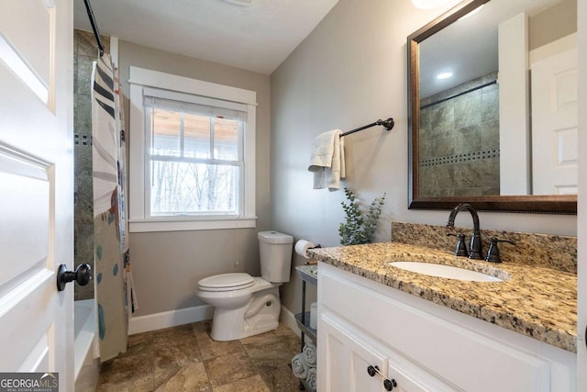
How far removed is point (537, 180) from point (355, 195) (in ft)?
2.80

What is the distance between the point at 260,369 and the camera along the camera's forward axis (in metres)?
1.72

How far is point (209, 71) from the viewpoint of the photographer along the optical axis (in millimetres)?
2486

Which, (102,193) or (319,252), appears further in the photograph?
(102,193)

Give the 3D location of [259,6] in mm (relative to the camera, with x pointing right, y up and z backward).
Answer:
(-235, 1292, -1783)

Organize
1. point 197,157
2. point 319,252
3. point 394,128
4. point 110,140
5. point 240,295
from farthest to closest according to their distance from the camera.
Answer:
point 197,157
point 240,295
point 110,140
point 394,128
point 319,252

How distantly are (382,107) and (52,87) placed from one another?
4.42ft

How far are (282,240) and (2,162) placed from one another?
1859 millimetres

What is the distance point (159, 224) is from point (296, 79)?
1743 millimetres

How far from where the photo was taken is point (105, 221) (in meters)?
1.53

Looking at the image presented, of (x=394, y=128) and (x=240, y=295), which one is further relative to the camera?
(x=240, y=295)

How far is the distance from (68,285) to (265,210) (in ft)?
6.59

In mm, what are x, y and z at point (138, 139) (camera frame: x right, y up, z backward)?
(-1313, 483, -2215)

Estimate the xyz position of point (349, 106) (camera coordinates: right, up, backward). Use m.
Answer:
(0.36, 0.56, -1.65)

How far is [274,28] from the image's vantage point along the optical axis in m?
2.02

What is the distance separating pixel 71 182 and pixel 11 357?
536 millimetres

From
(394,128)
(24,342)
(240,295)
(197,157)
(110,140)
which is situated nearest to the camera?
(24,342)

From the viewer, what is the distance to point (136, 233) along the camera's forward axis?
2.21 meters

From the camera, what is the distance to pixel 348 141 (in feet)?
5.43

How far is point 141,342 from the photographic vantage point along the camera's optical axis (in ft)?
6.66

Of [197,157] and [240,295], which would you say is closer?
[240,295]

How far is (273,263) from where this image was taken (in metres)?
2.23

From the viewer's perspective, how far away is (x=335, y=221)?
1763 millimetres
